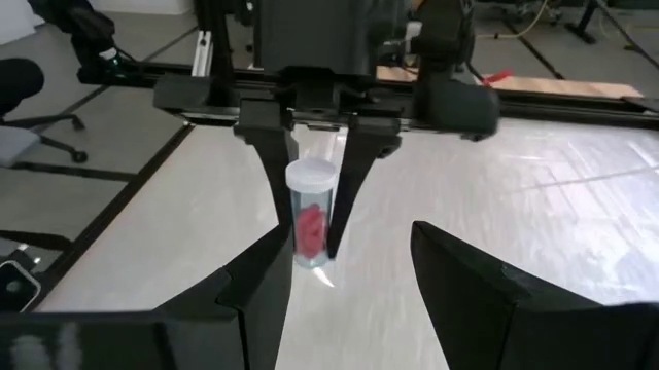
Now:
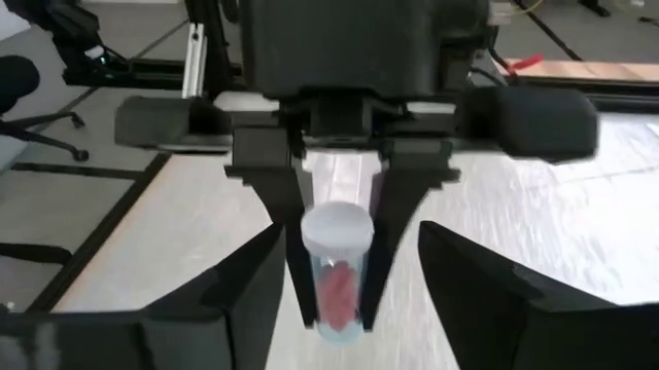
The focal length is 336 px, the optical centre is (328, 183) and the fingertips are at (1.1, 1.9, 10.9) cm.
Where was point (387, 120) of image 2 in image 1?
[354, 102]
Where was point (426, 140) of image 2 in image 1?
[382, 118]
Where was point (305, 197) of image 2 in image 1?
[291, 155]
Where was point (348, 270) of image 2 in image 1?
[319, 212]
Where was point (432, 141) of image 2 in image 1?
[387, 118]
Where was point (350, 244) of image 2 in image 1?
[321, 182]
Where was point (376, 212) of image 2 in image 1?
[341, 166]
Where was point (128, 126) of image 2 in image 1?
[164, 94]
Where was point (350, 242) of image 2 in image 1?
[321, 181]
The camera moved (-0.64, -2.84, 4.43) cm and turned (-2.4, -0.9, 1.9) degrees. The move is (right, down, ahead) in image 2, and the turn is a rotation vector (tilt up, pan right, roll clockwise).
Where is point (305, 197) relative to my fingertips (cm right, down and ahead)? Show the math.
In image 1: (291, 155)
Lens distortion: small
With the camera's turn undone = (291, 155) rotated by (2.4, 0.9, -1.9) degrees = (295, 142)
Disparity in y = 142 − 197 = -55 px
Pixels from centre = 142 − 183 = -41 px
Depth = (focal length × move down − pixels from centre × move ahead) ÷ disparity = (336 × (-2.84) − (-41) × 4.43) ÷ (-55) = (-954.24 − (-181.63)) ÷ (-55) = -772.61 ÷ (-55) = 14.0 cm
Right of the camera = (x − centre x) × depth ÷ focal length = (305 − 328) × 14.0 ÷ 336 = -1.0 cm
Down from the camera = (y − centre y) × depth ÷ focal length = (197 − 183) × 14.0 ÷ 336 = 0.6 cm
From the fingertips = (right, down, depth) − fingertips = (-1.0, 0.6, 14.0) − (1.1, 1.9, 10.9) = (-2.1, -1.3, 3.1) cm
Would closing now pinch that exact spot? no
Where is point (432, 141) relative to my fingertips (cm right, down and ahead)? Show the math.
In image 1: (387, 118)
Lens distortion: small
With the camera's turn undone = (387, 118) rotated by (2.4, 0.9, -1.9) degrees = (391, 101)
Disparity in x = 391 − 432 = -41 px
Pixels from centre = 391 − 328 = 63 px
Depth = (focal length × move right − pixels from centre × move ahead) ÷ disparity = (336 × (-0.64) − 63 × 4.43) ÷ (-41) = (-215.04 − 279.09) ÷ (-41) = -494.13 ÷ (-41) = 12.1 cm
Right of the camera = (x − centre x) × depth ÷ focal length = (432 − 328) × 12.1 ÷ 336 = 3.7 cm
Down from the camera = (y − centre y) × depth ÷ focal length = (141 − 183) × 12.1 ÷ 336 = -1.5 cm
From the fingertips = (right, down, depth) − fingertips = (3.7, -1.5, 12.1) − (1.1, 1.9, 10.9) = (2.6, -3.4, 1.2) cm
Would closing now pinch that exact spot? no
